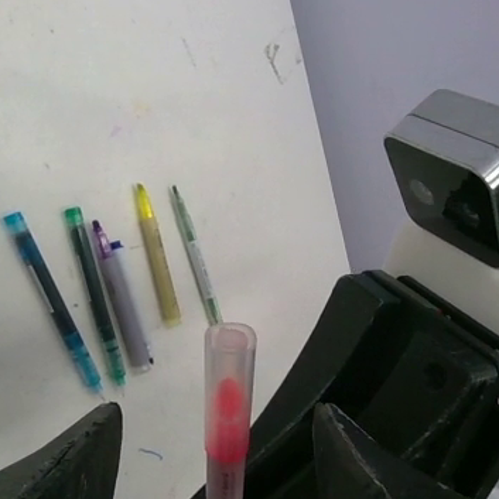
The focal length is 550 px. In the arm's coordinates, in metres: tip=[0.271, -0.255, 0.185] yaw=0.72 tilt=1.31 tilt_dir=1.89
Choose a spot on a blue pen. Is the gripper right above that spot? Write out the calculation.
Blue pen: pixel (17, 226)
Spot straight below the gripper: (219, 408)
Error right in the picture ≈ 0.042 m (measured in the arm's xy plane; from this camera angle, the point appears left of the landing spot)
Error up in the picture ≈ 0.111 m
Picture right, in the arm's axes = (cos(yaw), sin(yaw)) = (cos(0.72), sin(0.72)) = (0.752, 0.659)
Picture up, in the arm's axes = (-sin(yaw), cos(yaw)) = (-0.659, 0.752)
Move = error right · picture right + error up · picture up = 0.042 · (0.752, 0.659) + 0.111 · (-0.659, 0.752) = (-0.042, 0.111) m
Goal = tip + move = (0.271, -0.255) + (-0.042, 0.111) = (0.229, -0.144) m
Distance to move = √((-0.042)² + 0.111²) = 0.119 m
Lined up (within 0.02 m)? 0.119 ≥ 0.02, so no
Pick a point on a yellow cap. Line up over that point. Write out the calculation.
Yellow cap: pixel (146, 212)
Spot straight below the gripper: (219, 408)
Error right in the picture ≈ 0.140 m (measured in the arm's xy plane; from this camera angle, the point appears left of the landing spot)
Error up in the picture ≈ 0.158 m
Picture right, in the arm's axes = (cos(yaw), sin(yaw)) = (cos(0.72), sin(0.72)) = (0.752, 0.659)
Picture up, in the arm's axes = (-sin(yaw), cos(yaw)) = (-0.659, 0.752)
Move = error right · picture right + error up · picture up = 0.140 · (0.752, 0.659) + 0.158 · (-0.659, 0.752) = (0.001, 0.211) m
Goal = tip + move = (0.271, -0.255) + (0.001, 0.211) = (0.272, -0.044) m
Distance to move = √(0.001² + 0.211²) = 0.211 m
Lined up before moving (within 0.02 m)? 0.211 ≥ 0.02, so no
